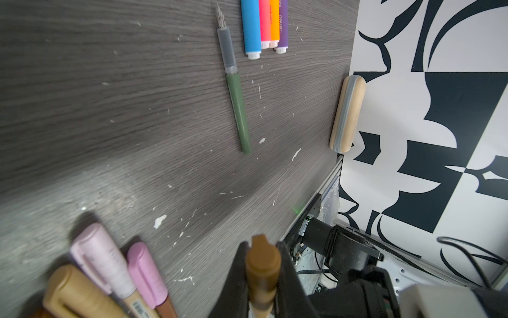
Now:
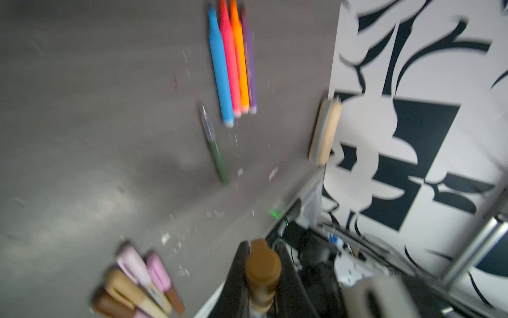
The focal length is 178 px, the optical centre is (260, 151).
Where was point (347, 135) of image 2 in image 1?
[370, 120]
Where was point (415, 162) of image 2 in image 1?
[454, 146]
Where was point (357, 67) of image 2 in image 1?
[380, 42]
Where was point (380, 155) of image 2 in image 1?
[410, 141]
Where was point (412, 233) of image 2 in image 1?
[449, 233]
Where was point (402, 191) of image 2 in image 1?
[437, 184]
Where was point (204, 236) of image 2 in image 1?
[215, 226]
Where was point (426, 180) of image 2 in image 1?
[468, 168]
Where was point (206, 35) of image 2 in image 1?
out of view
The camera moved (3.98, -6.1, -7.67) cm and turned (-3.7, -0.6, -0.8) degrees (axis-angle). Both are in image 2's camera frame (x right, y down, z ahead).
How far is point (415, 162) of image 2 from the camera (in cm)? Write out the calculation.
Match in image 1: (454, 146)
Lens distortion: small
Without the rotation = (454, 146) rotated by (3.7, 0.6, 0.8) degrees = (459, 137)
Shift in x = 459 - 415 = 44 px
Pixels from centre = 459 - 260 = 199 px
Depth = (focal length * move right - pixels from centre * move ahead) / shift = (178 * 3.98 - 199 * (-7.67)) / 44 = (708.44 - (-1526.33)) / 44 = 2234.77 / 44 = 50.8 cm
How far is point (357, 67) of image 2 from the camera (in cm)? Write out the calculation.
Match in image 1: (380, 42)
Lens distortion: small, but non-square pixels can throw off triangulation
Depth ≈ 51.1 cm
